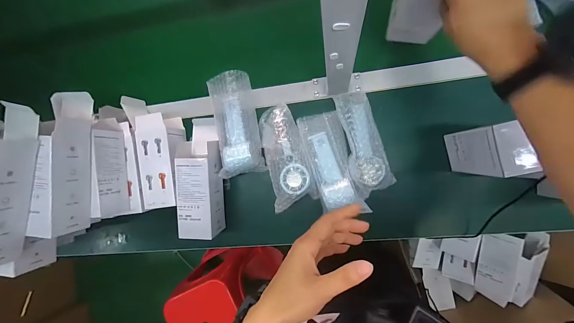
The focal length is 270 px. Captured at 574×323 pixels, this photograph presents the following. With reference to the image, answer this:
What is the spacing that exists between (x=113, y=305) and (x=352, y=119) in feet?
5.522

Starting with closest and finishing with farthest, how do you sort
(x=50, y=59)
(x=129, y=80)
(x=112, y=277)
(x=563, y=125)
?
(x=563, y=125) < (x=50, y=59) < (x=129, y=80) < (x=112, y=277)

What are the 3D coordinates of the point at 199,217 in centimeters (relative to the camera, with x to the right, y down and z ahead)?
(-17.2, 11.0, 52.9)

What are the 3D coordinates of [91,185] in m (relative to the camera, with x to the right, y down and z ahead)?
(-0.355, 0.044, 0.488)

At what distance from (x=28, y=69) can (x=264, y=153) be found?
1.924 ft

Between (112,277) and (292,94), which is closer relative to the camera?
(292,94)

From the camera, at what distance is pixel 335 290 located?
268 millimetres

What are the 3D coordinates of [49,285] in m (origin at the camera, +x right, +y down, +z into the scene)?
(-1.098, 0.574, 1.240)

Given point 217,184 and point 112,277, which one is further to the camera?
point 112,277

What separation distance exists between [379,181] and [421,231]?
174 millimetres

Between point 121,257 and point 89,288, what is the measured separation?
0.189 m

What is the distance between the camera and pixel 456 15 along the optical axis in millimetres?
293

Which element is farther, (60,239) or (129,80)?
(129,80)

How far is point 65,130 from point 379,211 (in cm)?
61.9

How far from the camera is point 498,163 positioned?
358mm

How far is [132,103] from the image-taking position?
0.583 metres

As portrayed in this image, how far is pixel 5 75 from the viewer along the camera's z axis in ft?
1.945

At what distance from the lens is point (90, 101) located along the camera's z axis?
1.575ft

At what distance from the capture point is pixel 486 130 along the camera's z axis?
0.367m

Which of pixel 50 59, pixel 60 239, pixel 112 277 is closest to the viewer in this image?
pixel 60 239

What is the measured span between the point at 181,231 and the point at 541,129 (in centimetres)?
56.2

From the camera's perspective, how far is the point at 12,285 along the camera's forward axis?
3.822 feet

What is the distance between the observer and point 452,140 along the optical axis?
1.569 ft
